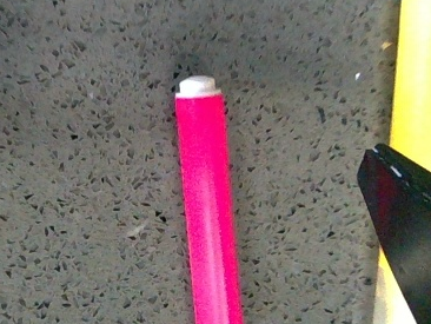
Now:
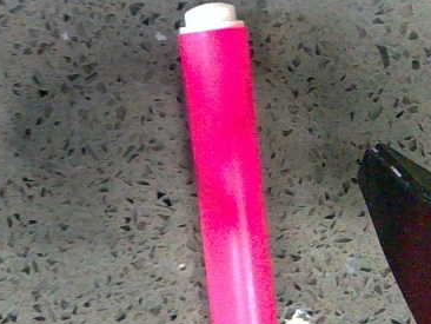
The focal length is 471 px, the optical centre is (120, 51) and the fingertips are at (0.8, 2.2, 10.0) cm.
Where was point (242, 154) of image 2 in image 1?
[218, 184]
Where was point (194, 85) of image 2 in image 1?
[185, 134]
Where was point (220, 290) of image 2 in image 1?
[201, 284]
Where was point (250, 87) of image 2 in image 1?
[225, 136]
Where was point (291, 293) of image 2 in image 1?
[252, 288]
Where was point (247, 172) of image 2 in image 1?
[221, 197]
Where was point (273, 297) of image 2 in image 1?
[239, 290]
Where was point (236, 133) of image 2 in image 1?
[214, 169]
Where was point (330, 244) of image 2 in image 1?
[281, 252]
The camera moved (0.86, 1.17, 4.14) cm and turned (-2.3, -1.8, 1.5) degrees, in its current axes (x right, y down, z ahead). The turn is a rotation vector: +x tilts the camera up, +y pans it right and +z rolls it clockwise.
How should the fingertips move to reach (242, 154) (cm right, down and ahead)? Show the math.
Match in image 1: (218, 184)
Lens distortion: small
Without the rotation = (218, 184) rotated by (2.3, 1.8, -1.5) degrees = (236, 162)
Disparity in y = 162 - 154 = 8 px, too small to triangulate
Estimated depth ~ 9.8 cm
Right of the camera = (x - centre x) * depth / focal length = (242 - 120) * 9.8 / 471 = 2.5 cm
Down from the camera = (y - centre y) * depth / focal length = (154 - 51) * 9.8 / 471 = 2.1 cm
Offset = (right, down, depth) - fingertips = (2.5, 2.1, 9.8) - (0.8, 2.2, 10.0) = (1.7, -0.1, -0.2) cm
Would the fingertips close on that exact spot? yes
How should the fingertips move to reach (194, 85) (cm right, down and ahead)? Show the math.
Match in image 1: (185, 134)
Lens distortion: small
Without the rotation = (185, 134) rotated by (2.3, 1.8, -1.5) degrees = (202, 113)
Disparity in y = 113 - 85 = 28 px
Pixels from centre = 113 - 51 = 62 px
Depth = (focal length * move down - pixels from centre * move ahead) / disparity = (471 * 1.17 - 62 * 4.14) / 28 = (551.07 - 256.68) / 28 = 294.39 / 28 = 10.5 cm
Right of the camera = (x - centre x) * depth / focal length = (194 - 120) * 10.5 / 471 = 1.6 cm
Down from the camera = (y - centre y) * depth / focal length = (85 - 51) * 10.5 / 471 = 0.8 cm
Offset = (right, down, depth) - fingertips = (1.6, 0.8, 10.5) - (0.8, 2.2, 10.0) = (0.8, -1.4, 0.5) cm
Would the fingertips close on that exact spot? maybe
